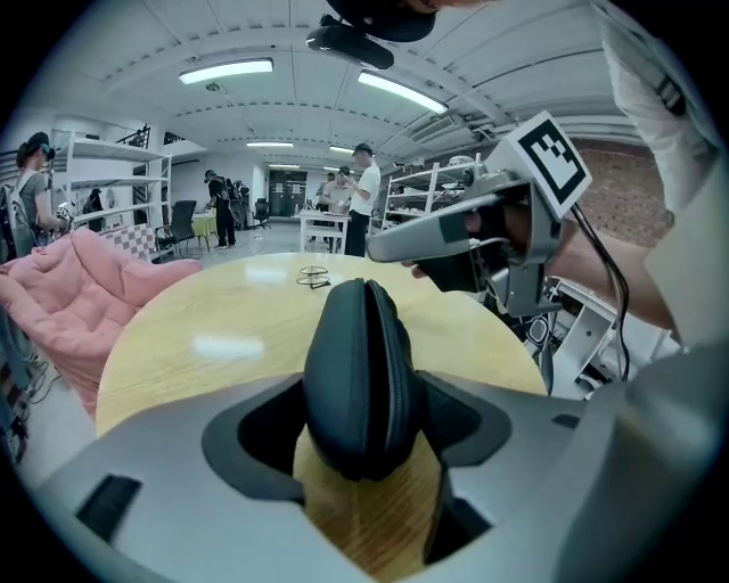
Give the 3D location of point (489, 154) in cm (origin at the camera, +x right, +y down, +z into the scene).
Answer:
(216.0, -230.0, 207.1)

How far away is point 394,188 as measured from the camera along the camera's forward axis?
4.331 meters

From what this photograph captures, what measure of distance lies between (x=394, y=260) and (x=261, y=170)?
281.27 inches

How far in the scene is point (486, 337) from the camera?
8.70 inches

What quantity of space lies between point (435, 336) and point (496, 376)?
0.293 ft

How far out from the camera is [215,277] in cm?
27.1

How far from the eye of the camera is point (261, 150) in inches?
172.28

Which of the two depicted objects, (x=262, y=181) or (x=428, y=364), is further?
(x=262, y=181)

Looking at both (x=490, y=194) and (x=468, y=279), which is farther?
(x=468, y=279)

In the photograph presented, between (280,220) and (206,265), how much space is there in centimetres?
425.2

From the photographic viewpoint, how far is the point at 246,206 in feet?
15.784

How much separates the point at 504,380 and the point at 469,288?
11.7cm

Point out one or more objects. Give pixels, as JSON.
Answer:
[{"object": "pink soft chair", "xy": [68, 297]}, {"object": "case", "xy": [359, 343]}]

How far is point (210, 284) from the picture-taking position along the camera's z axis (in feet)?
0.805

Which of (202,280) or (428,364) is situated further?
(202,280)

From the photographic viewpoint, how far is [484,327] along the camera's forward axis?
0.812 feet

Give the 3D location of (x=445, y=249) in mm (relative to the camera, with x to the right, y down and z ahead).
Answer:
(59, -28, 113)

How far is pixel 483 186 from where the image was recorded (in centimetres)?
11.6
